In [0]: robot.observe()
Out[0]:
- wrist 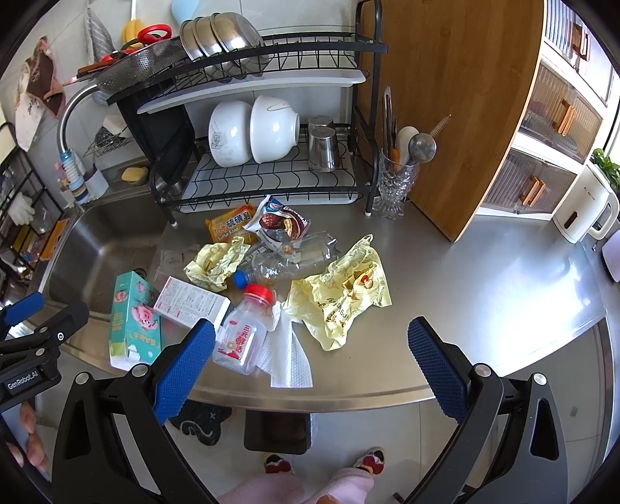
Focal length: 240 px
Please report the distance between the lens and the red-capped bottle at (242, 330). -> 27.5 cm
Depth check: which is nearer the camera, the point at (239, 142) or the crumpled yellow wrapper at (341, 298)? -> The crumpled yellow wrapper at (341, 298)
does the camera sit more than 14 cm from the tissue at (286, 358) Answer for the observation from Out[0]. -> Yes
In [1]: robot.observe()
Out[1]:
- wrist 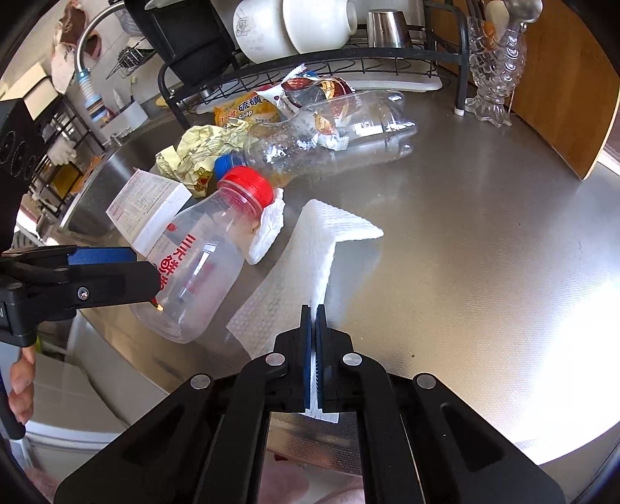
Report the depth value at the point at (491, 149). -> 16.8 cm
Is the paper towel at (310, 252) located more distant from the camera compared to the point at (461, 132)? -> No
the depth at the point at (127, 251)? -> 14.8 cm
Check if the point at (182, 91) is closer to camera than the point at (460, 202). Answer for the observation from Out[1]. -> No
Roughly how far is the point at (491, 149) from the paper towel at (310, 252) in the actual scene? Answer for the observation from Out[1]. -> 21.1 cm
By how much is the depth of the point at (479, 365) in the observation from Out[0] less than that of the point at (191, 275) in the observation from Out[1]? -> 5.8 cm
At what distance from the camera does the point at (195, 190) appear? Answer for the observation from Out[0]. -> 45.2 cm
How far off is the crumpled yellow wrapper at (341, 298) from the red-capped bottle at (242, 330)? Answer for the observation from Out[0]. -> 12.8 cm
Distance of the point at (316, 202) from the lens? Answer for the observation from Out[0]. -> 42.9 cm
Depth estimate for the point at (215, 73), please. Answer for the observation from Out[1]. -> 34.6 cm
